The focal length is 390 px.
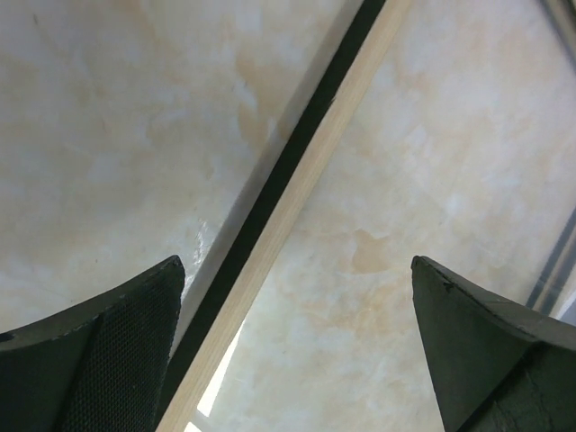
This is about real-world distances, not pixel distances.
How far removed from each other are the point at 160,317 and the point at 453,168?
22.4cm

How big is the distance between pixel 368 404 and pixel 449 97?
22.8 centimetres

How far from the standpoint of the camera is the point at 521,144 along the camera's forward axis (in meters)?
0.303

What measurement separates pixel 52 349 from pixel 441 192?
0.253 m

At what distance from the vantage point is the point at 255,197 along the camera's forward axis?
7.92 inches

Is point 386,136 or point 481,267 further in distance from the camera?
point 481,267

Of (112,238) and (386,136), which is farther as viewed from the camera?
(386,136)

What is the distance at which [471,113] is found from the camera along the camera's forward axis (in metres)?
0.265

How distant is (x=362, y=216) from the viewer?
240 millimetres

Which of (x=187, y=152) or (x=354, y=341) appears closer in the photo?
(x=187, y=152)

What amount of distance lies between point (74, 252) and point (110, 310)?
0.089 m

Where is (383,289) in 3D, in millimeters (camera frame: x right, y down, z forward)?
(66, 51, 267)

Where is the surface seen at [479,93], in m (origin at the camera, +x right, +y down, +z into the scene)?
(0.132, -0.085, 0.263)

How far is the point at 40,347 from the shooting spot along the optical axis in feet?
0.221

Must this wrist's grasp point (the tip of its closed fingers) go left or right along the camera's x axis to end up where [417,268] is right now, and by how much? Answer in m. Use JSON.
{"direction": "right", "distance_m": 0.043}

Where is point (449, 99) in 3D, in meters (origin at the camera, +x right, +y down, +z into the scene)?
(0.106, -0.076, 0.251)

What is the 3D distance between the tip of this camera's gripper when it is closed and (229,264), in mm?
61

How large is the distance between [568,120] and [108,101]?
35.9cm

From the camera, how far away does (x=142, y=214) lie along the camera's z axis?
17.6 cm

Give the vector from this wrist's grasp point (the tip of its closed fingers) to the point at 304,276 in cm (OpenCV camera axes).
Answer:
(0.6, 1.7, 8.1)

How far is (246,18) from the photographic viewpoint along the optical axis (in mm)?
176

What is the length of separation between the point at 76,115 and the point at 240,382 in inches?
6.46

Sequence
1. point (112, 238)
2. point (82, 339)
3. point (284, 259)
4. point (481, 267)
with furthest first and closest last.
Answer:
point (481, 267) → point (284, 259) → point (112, 238) → point (82, 339)

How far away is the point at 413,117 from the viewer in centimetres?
24.0

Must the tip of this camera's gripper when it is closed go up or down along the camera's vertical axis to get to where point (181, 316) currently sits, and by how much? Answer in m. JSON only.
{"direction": "down", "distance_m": 0.031}

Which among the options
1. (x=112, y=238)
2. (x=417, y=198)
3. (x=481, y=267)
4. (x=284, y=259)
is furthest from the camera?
(x=481, y=267)

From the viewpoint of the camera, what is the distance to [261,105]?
0.190 meters
